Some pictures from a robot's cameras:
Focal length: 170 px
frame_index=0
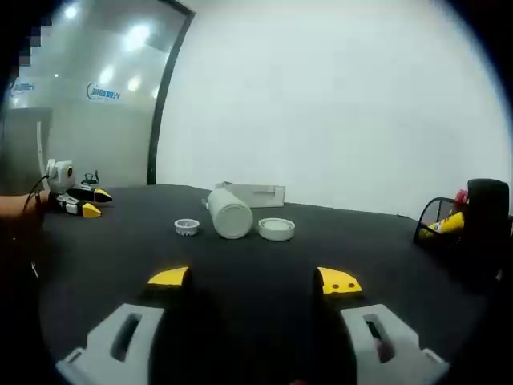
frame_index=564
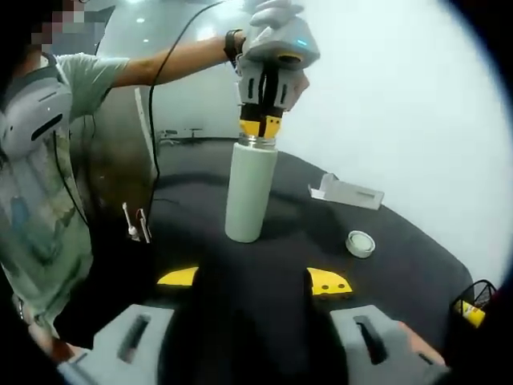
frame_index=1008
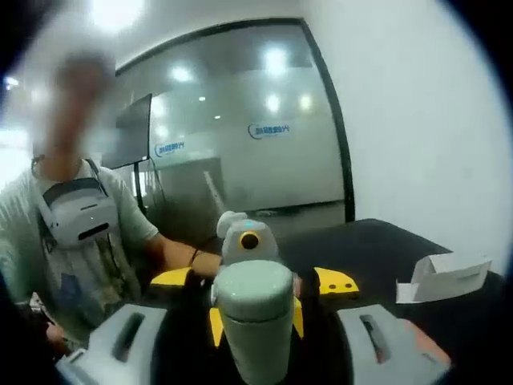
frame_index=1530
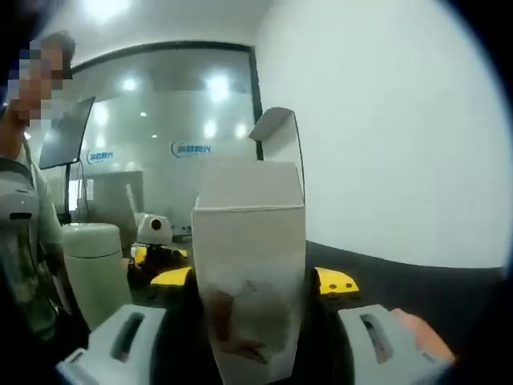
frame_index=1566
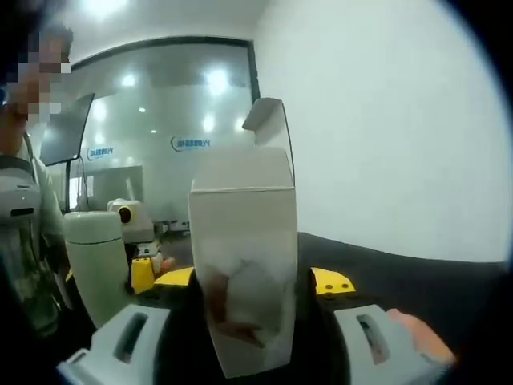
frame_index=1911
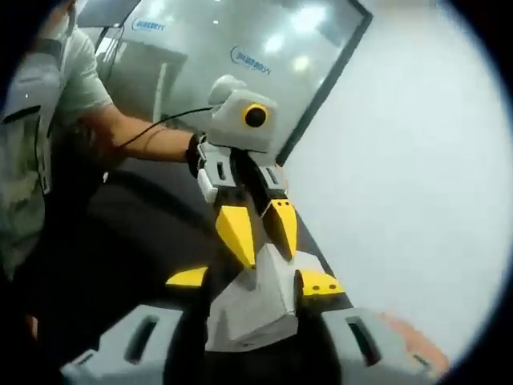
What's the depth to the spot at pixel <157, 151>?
10.9 in.
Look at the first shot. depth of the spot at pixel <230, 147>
28.7 in.
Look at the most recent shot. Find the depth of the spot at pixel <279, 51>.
26.1 in.
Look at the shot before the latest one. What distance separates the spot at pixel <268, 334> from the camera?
3.3 in.
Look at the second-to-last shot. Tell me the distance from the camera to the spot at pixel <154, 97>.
33.6 in.
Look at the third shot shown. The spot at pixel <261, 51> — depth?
34.8 in.
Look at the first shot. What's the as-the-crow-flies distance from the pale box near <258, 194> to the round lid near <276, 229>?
8.9 in.
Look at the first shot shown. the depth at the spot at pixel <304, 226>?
13.5 in.
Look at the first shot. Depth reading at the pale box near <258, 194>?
19.0 in.
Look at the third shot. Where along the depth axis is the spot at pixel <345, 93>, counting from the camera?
28.8 in.
